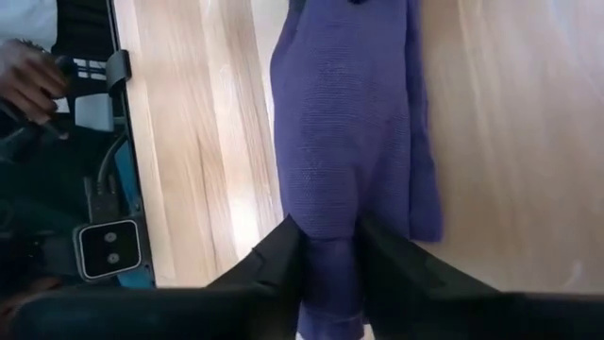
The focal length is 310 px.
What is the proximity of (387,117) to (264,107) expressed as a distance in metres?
0.076

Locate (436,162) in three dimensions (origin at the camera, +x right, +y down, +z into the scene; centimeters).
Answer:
(4.4, -0.3, 10.1)

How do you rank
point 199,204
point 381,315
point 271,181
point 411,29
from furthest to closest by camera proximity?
point 199,204 → point 271,181 → point 411,29 → point 381,315

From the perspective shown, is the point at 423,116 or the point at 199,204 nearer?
the point at 423,116

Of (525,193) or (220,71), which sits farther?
(220,71)

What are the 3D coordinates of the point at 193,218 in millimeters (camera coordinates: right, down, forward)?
(-81, 35, 230)

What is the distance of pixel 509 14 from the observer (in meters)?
0.084

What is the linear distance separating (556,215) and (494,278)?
0.026 m

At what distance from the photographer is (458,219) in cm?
9.9

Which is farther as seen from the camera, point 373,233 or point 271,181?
point 271,181

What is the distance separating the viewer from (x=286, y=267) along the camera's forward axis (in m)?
0.066

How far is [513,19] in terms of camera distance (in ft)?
0.274

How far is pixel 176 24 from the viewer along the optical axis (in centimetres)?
20.1

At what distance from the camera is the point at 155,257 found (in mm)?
291

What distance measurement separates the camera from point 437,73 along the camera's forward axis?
9.8 centimetres

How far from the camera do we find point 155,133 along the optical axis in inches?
9.50

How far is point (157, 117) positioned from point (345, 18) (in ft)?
0.630

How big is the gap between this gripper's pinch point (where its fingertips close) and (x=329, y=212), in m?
0.023

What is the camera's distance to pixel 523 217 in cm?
8.7

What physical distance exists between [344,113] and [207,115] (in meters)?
0.125

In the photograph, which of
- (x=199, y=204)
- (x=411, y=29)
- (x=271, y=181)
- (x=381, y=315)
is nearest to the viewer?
(x=381, y=315)

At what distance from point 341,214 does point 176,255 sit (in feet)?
0.707

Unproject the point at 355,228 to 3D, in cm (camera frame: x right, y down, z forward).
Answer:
(1.6, 1.7, 9.4)

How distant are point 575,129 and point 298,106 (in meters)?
0.072

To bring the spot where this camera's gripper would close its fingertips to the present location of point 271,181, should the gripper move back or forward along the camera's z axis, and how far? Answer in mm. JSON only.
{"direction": "forward", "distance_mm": 48}

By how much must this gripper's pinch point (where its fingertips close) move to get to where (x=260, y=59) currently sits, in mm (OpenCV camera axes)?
(-31, -74, 42)

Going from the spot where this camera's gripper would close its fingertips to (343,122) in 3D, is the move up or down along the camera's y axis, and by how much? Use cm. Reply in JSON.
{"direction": "up", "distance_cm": 3.3}
